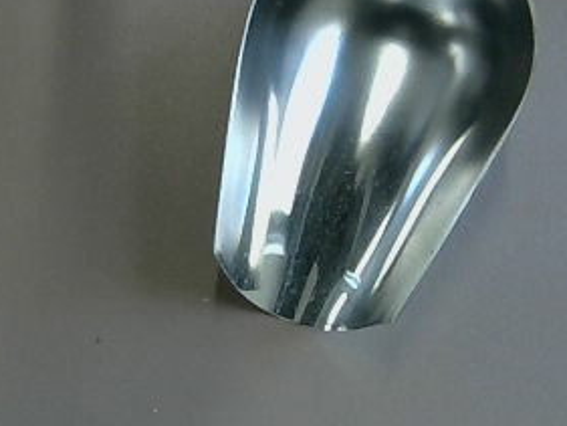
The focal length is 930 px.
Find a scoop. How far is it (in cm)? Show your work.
Pixel: (388, 37)
Edge pixels: (254, 3), (530, 49)
Apparent size = √((530 − 254)² + (49 − 3)²) = 280 px
True size ≈ 9.4 cm
Distance = focal length × true size / apparent size = 930 × 9.4 / 280 = 31.2 cm
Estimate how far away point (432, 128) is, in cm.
32.4
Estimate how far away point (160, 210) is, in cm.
35.0
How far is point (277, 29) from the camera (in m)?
0.32
